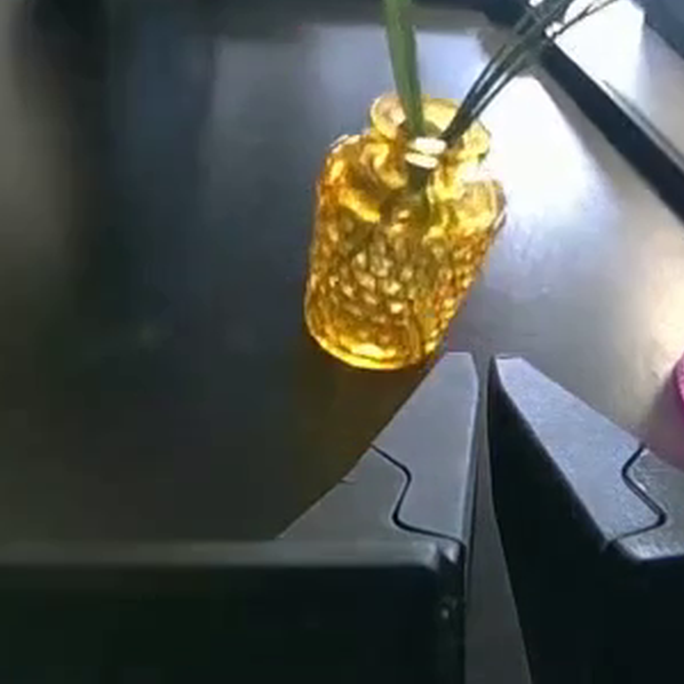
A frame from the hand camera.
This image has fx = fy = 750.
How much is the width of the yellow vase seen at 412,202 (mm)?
66 millimeters
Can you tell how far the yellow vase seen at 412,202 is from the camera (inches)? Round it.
10 inches
